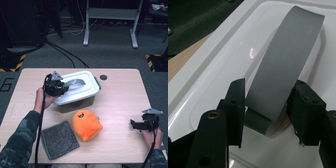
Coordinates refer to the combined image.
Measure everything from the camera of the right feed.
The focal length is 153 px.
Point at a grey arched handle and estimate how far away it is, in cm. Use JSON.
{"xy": [288, 56], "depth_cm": 9.5}
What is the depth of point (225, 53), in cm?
21.5
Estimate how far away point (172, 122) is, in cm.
17.1
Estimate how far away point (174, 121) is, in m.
0.171
